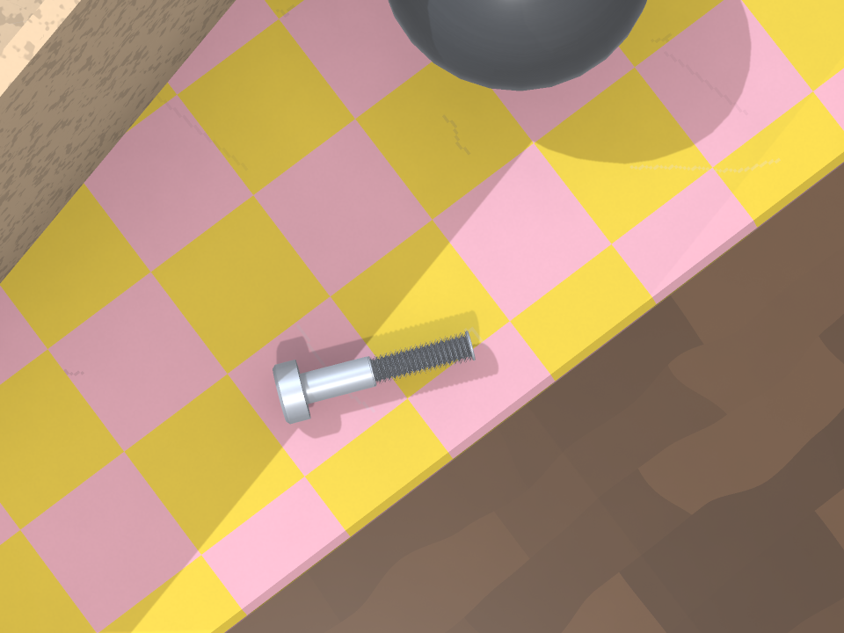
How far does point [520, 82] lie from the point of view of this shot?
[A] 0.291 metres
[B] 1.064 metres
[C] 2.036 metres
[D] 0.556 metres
D
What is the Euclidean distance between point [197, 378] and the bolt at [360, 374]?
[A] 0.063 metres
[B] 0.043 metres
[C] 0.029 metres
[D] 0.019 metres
B
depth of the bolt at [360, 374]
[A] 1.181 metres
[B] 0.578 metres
B
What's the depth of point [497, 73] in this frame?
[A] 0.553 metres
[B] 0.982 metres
A
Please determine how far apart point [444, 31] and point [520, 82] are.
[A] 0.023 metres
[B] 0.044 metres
A
